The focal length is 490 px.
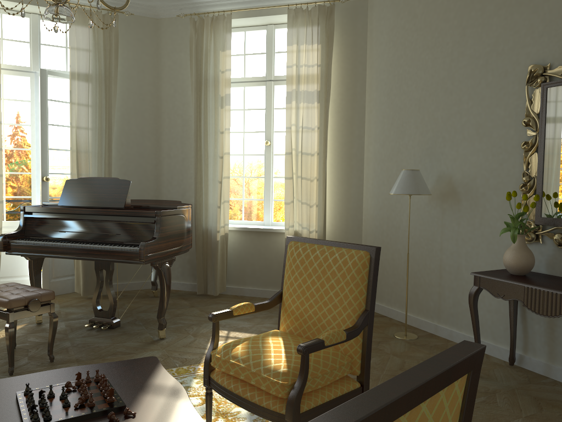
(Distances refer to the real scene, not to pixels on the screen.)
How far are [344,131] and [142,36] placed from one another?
9.40ft

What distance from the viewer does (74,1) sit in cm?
577

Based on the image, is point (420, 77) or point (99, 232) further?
point (420, 77)

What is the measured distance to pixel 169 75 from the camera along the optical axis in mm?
6242

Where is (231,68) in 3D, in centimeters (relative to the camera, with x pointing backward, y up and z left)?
(-632, 185, 65)

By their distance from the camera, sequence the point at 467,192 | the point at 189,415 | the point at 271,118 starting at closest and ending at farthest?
1. the point at 189,415
2. the point at 467,192
3. the point at 271,118

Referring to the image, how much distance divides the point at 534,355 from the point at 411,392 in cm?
353

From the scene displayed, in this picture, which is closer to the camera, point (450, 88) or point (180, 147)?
point (450, 88)

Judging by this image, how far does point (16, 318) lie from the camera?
350cm

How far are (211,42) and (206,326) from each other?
3354 millimetres

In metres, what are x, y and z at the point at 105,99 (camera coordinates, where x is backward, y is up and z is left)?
(-5.85, 1.34, 2.11)

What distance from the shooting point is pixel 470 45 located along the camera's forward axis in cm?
424

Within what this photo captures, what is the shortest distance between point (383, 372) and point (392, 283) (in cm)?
162

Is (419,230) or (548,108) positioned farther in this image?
(419,230)

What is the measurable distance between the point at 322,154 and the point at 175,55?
2342mm

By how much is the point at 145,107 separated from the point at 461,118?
388 centimetres

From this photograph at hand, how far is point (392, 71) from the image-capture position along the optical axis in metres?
5.13

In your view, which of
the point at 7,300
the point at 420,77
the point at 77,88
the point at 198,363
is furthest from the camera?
the point at 77,88

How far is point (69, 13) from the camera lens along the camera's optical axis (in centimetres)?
220

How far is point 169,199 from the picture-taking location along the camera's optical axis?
20.8ft

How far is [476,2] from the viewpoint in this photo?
4.18m

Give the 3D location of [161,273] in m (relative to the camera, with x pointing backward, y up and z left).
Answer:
(-4.27, -0.55, 1.05)

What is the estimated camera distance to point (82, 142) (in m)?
5.72
